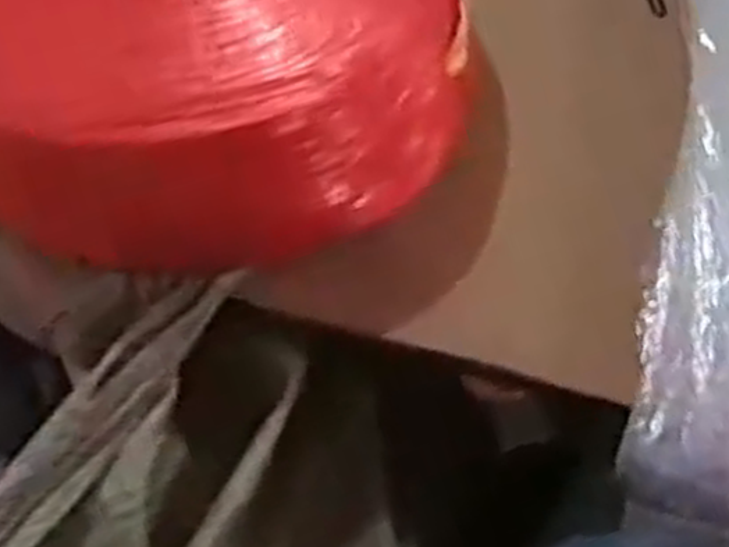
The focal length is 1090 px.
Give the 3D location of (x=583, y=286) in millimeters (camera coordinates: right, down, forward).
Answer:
(113, 7, 551)

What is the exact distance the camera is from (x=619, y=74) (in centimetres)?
61.3

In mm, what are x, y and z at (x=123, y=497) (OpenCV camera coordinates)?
(-105, 103, 545)

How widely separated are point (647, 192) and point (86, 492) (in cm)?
30.9

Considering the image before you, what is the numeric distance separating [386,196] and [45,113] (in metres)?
0.181

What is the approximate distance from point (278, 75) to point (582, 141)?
0.187 metres

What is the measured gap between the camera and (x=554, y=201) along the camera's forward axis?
58.3 centimetres

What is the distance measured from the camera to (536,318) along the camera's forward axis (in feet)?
1.784

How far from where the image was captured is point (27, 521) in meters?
0.520

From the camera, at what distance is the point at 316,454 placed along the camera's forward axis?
0.638 meters

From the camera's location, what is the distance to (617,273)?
554mm

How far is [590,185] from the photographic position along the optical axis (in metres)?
0.585

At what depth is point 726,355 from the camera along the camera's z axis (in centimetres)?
47.4

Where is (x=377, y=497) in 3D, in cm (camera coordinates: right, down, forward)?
(1.1, 12.7, 64.0)

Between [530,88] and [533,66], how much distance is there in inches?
0.61

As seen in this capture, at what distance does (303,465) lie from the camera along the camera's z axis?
25.06 inches
